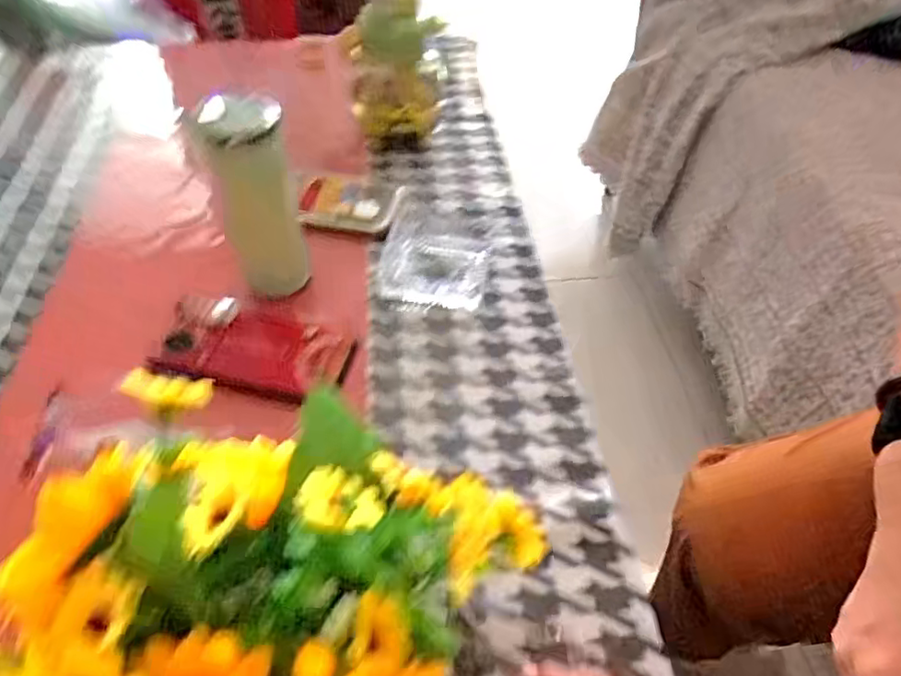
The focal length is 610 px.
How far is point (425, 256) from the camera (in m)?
0.603
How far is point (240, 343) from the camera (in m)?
0.502
